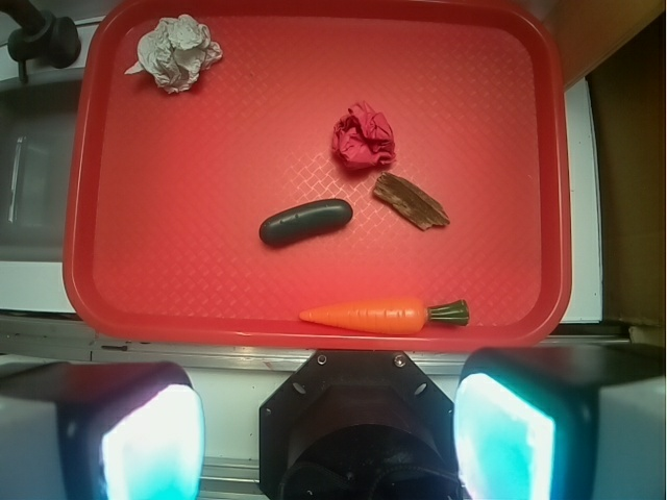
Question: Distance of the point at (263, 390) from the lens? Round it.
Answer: The camera's distance to the point at (263, 390) comes out to 30 centimetres.

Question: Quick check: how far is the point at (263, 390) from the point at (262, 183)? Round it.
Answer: The 3D distance between the point at (263, 390) and the point at (262, 183) comes to 18 centimetres.

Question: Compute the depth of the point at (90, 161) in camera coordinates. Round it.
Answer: Seen from the camera, the point at (90, 161) lies at a depth of 30 centimetres.

